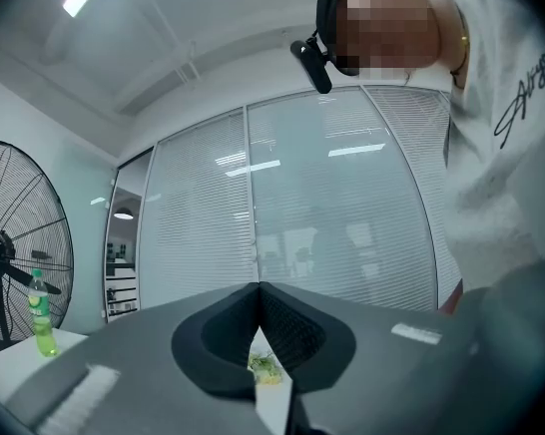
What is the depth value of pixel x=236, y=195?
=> It's about 100.1cm away.
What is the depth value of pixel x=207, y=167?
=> It's about 111.8cm away.
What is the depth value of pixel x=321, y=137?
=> It's about 97.5cm away.
